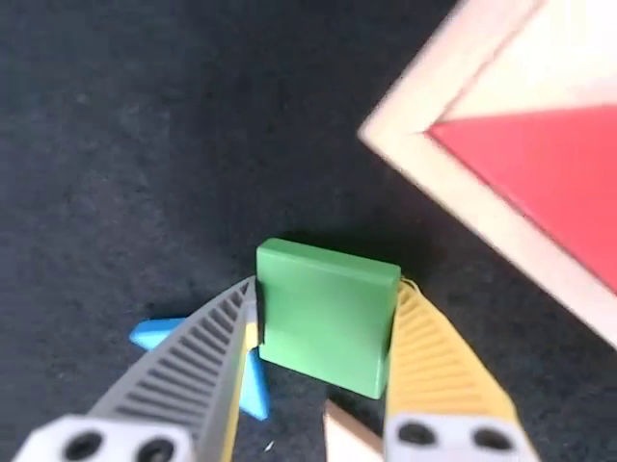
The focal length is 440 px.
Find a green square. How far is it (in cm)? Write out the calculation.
Position in the image: (328, 315)
Edge pixels: (262, 304), (390, 333)
Size in the image = √((390 - 262)² + (333 - 304)²) = 131 px
Physical size ≈ 3.3 cm
Depth = focal length × physical size / size in the image = 440 × 3.3 / 131 = 11.1 cm
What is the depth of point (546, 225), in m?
0.10
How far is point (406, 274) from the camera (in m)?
0.11
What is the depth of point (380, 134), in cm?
9.6
